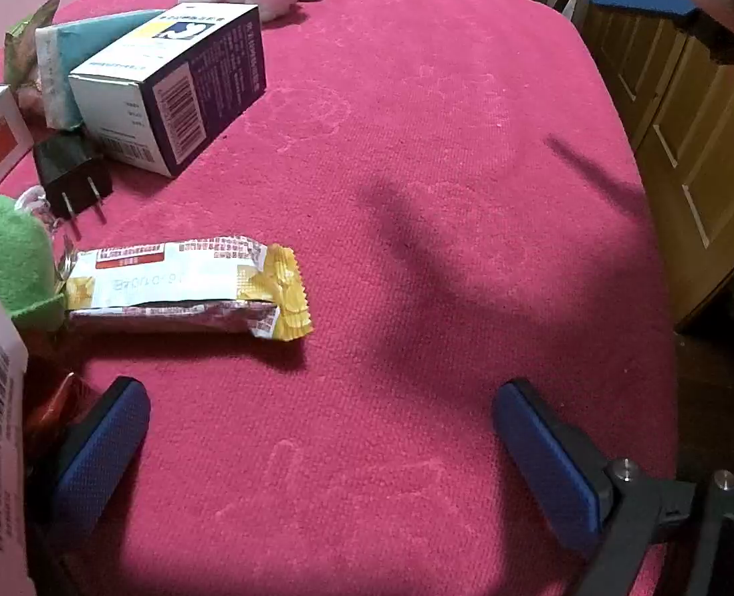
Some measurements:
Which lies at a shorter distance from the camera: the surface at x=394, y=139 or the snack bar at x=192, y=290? The snack bar at x=192, y=290.
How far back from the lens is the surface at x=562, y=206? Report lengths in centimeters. About 15.7 centimeters from the camera.
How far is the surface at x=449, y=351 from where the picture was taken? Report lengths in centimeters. That's 11.9 centimeters.
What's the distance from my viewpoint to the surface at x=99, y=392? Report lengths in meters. The camera is 0.100 meters from the surface at x=99, y=392.
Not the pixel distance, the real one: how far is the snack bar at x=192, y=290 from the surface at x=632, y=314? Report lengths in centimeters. Close to 14.7 centimeters.
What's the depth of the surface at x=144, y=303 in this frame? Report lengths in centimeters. That's 9.2 centimeters.
